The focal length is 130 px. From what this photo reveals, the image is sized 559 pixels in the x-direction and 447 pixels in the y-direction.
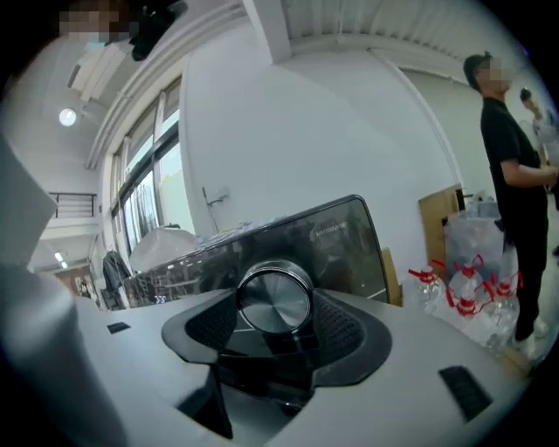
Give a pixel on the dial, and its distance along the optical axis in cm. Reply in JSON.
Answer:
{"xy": [275, 299], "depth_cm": 9.5}

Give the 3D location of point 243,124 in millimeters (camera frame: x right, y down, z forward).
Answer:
(-273, -789, 891)

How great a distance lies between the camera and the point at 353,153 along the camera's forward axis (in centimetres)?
76.9

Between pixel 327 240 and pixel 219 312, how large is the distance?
9.6 cm

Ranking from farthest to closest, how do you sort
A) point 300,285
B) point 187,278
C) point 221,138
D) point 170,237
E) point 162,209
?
point 162,209
point 221,138
point 170,237
point 187,278
point 300,285

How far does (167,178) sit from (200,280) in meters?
2.009

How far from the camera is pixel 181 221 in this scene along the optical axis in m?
1.342

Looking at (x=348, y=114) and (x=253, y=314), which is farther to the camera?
(x=348, y=114)

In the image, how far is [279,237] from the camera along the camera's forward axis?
0.376ft

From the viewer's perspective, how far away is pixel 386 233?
2.464 feet

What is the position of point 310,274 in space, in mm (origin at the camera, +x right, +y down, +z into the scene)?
(29, 45, 110)

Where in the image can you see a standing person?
(515, 193)

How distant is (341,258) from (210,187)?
1.078 metres

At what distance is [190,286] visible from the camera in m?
0.128

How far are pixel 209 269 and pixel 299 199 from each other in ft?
2.565

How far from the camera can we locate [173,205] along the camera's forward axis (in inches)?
54.15

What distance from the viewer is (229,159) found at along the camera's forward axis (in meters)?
0.921

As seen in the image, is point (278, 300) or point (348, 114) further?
point (348, 114)

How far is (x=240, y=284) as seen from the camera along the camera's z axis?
3.77 inches
